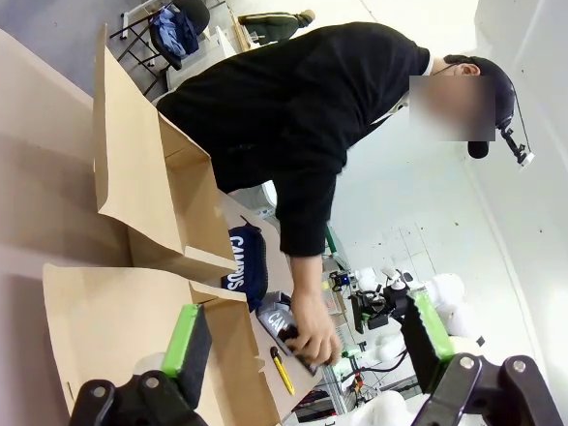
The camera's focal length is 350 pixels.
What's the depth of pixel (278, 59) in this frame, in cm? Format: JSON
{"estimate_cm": 69.9}
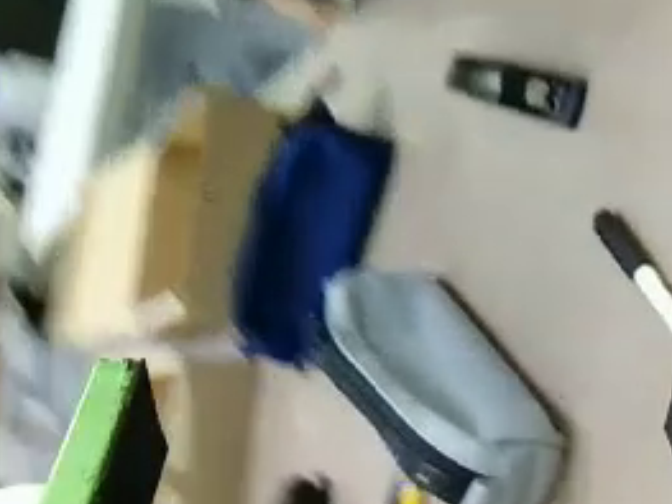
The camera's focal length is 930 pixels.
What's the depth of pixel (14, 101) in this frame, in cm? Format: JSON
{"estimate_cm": 504.9}
